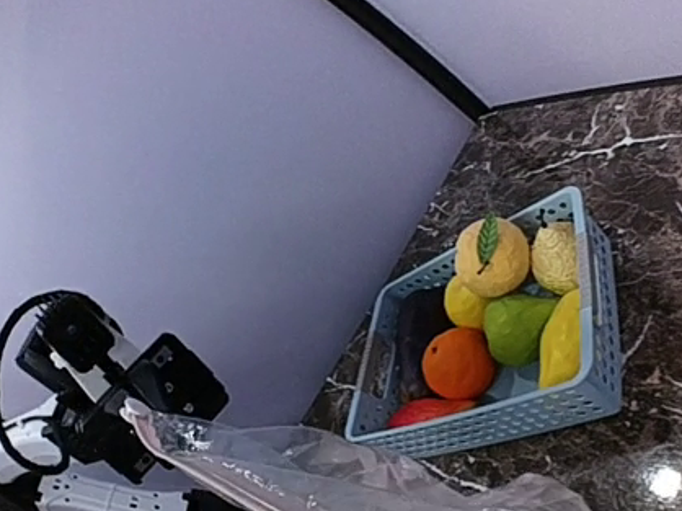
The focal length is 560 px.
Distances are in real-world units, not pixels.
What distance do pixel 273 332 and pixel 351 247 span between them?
0.607 ft

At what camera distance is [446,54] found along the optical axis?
87.8cm

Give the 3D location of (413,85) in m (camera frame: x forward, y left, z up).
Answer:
(0.930, -0.126, 0.292)

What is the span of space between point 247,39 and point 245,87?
3.04 inches

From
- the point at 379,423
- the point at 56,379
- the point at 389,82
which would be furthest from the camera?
the point at 389,82

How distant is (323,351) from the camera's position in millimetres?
898

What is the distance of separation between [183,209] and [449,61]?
1.627 ft

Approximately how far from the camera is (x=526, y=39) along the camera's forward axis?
2.370 ft

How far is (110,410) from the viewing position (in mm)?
340

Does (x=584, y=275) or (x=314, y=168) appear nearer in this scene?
(x=584, y=275)

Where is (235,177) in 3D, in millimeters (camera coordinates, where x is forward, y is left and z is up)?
(824, 157, 118)

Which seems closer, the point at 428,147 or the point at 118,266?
the point at 118,266

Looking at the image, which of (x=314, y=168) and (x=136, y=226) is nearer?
(x=136, y=226)

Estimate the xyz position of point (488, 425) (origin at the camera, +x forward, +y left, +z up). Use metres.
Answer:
(0.470, -0.132, -0.149)

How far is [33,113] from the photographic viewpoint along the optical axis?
0.70 m

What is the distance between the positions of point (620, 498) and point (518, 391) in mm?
170

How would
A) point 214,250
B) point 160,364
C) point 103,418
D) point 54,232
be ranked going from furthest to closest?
point 214,250
point 54,232
point 160,364
point 103,418

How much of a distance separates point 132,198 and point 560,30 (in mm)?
634

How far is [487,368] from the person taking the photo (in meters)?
0.54

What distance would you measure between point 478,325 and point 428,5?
49.8cm

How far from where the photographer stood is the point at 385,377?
63.1 centimetres

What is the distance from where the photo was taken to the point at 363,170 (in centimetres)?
90.4

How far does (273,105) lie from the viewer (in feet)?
2.75
